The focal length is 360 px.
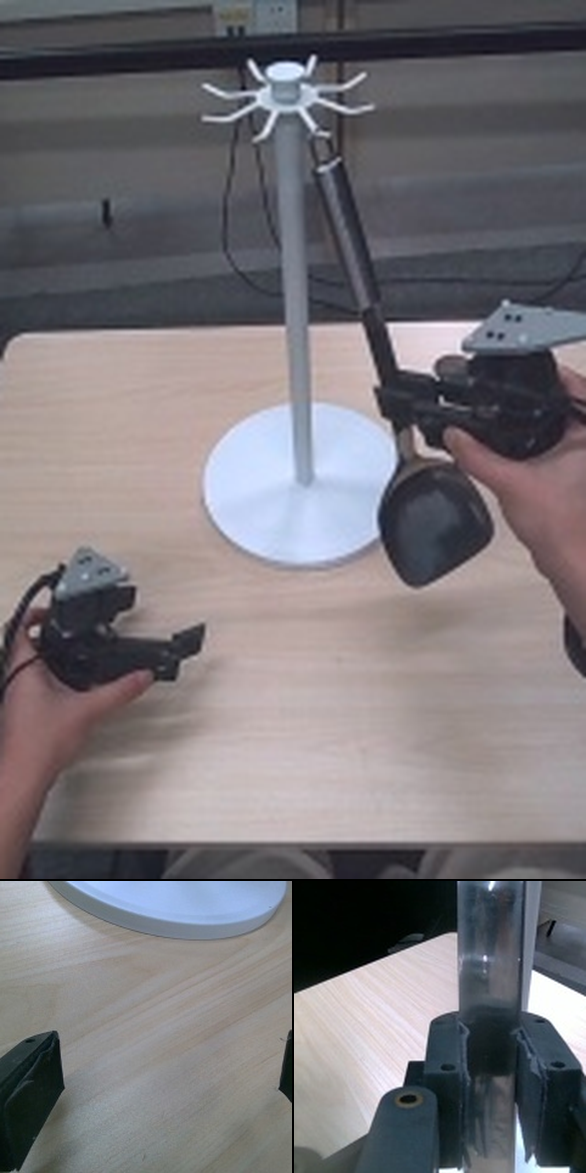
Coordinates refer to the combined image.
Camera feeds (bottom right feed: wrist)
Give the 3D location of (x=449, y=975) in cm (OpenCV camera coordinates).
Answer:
(1.6, -7.8, 54.6)

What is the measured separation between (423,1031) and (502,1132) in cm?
36.7

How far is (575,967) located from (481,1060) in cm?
183.3

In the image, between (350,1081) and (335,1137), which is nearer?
(335,1137)

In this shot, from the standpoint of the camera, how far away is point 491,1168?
90mm

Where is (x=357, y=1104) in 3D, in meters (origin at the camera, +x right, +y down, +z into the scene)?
(-0.085, 0.080, 0.375)

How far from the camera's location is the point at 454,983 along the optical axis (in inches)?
20.84

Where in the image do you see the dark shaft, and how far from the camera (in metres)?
(489,1046), 0.089 metres

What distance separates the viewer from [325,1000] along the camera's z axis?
1.720 feet

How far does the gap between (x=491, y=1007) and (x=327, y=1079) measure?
13.88 inches

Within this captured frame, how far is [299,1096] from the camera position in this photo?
38.9 cm

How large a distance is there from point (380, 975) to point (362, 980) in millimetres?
29

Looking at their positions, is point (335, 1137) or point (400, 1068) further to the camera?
point (400, 1068)

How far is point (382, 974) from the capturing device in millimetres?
568

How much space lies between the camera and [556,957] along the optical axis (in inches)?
72.97

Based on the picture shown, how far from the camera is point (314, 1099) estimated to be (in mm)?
385

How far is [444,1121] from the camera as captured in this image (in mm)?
77
